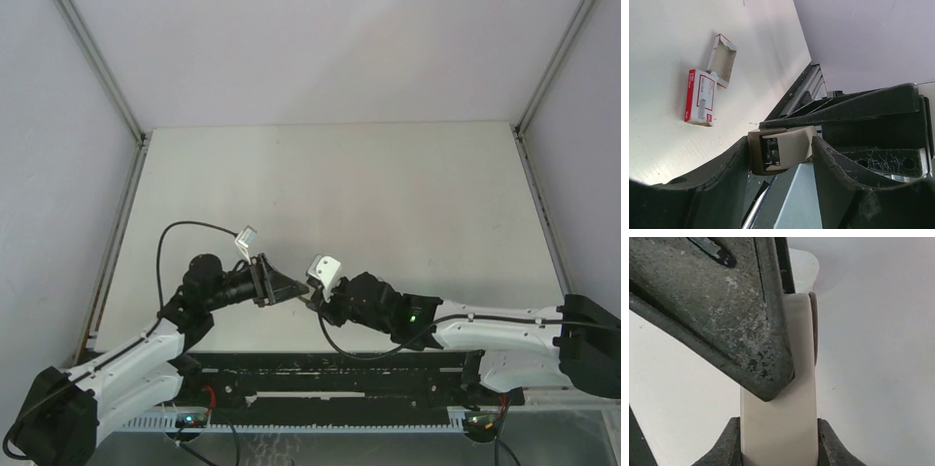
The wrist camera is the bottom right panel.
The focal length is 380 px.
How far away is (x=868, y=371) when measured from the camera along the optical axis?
284 mm

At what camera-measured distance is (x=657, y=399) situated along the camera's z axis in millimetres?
272

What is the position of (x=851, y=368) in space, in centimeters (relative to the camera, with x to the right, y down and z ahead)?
(5.2, 1.3, 28.5)

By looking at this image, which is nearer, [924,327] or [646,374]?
[646,374]

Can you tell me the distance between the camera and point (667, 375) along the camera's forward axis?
0.913ft

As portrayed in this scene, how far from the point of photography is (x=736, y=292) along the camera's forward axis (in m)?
0.098

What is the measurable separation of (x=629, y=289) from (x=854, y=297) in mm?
229

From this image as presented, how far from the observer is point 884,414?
0.898 feet

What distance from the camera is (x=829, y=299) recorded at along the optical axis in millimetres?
304

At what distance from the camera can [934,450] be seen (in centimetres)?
26.6

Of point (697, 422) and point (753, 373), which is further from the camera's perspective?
point (697, 422)

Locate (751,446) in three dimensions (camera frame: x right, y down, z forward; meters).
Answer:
(-0.009, 0.028, 0.110)

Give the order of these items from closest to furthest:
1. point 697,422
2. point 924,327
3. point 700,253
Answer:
1. point 700,253
2. point 697,422
3. point 924,327

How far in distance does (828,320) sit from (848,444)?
0.314ft

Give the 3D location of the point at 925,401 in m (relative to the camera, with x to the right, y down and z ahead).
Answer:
(0.106, 0.037, 0.278)

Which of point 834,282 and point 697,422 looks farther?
point 834,282

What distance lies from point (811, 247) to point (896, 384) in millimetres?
131

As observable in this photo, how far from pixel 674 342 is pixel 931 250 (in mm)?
221

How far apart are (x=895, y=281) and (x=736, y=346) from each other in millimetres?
240

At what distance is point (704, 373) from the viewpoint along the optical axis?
28.0 centimetres

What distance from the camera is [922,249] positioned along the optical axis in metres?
0.322

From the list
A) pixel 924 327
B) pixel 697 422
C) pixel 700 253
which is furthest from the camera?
pixel 924 327

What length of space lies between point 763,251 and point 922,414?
0.721 ft
